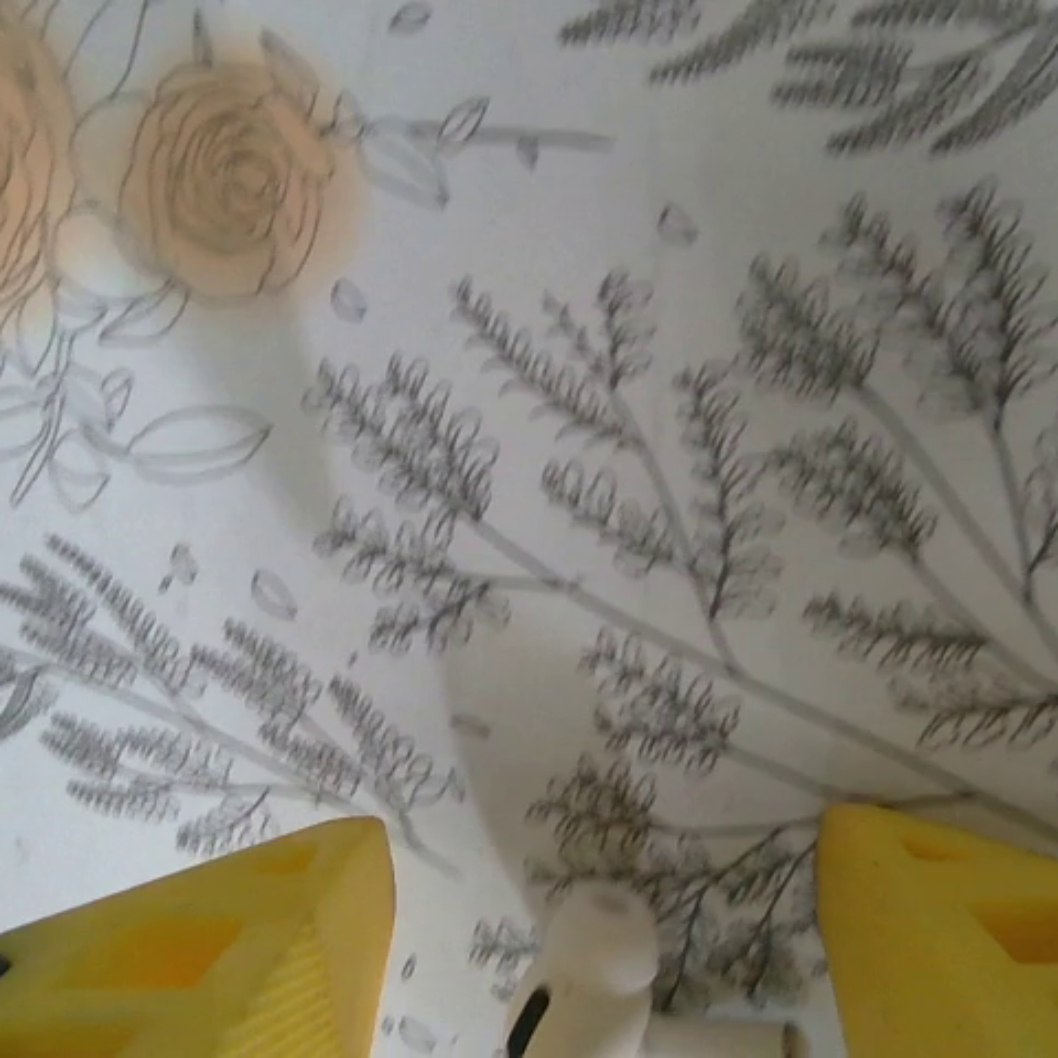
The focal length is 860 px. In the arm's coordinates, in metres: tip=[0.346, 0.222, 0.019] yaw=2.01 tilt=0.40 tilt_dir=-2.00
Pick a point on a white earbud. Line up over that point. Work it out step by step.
White earbud: pixel (580, 1003)
Spot straight below the gripper: (619, 829)
Gap right in the picture: about -0.003 m
Gap up in the picture: about -0.018 m
Picture right, in the arm's axes = (cos(yaw), sin(yaw)) = (cos(2.01), sin(2.01)) = (-0.425, 0.905)
Picture up, in the arm's axes = (-sin(yaw), cos(yaw)) = (-0.905, -0.425)
Move = gap right * picture right + gap up * picture up = -0.003 * (-0.425, 0.905) + (-0.018) * (-0.905, -0.425) = (0.018, 0.005) m
Goal = tip + move = (0.346, 0.222) + (0.018, 0.005) = (0.364, 0.227) m
Length of the move = sqrt(0.018^2 + 0.005^2) = 0.019 m
Lined up already (within 0.02 m)? 0.019 < 0.02, so yes
